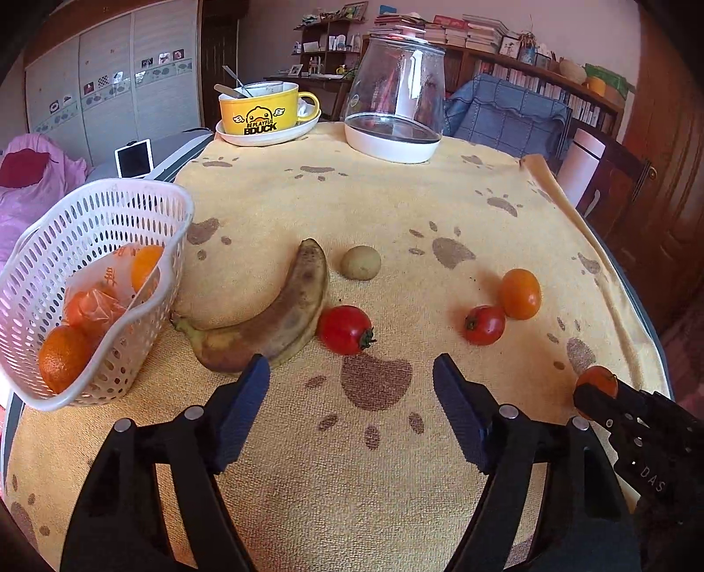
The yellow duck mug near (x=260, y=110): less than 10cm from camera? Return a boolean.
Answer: False
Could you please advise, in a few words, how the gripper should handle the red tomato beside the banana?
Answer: Grip it gently to avoid squashing it.
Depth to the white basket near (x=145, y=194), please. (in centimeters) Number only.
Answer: 15.1
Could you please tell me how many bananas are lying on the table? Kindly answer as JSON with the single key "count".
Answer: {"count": 1}
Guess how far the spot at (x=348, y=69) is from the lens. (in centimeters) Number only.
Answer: 177.0
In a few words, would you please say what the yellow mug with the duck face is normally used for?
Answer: Holding drinks.
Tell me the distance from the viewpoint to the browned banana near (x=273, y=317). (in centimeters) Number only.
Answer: 14.4
